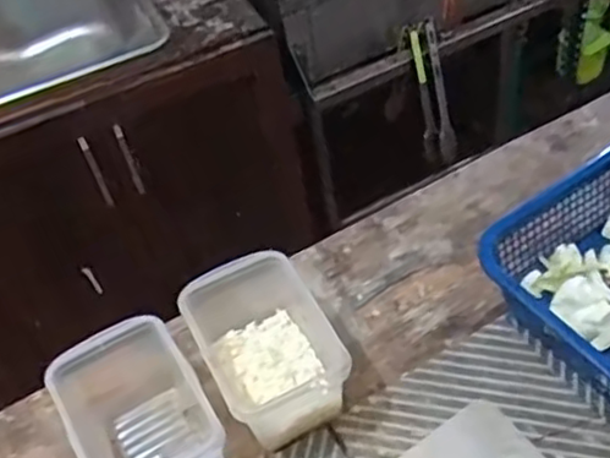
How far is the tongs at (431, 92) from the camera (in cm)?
145.0
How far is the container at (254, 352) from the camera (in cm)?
68.7
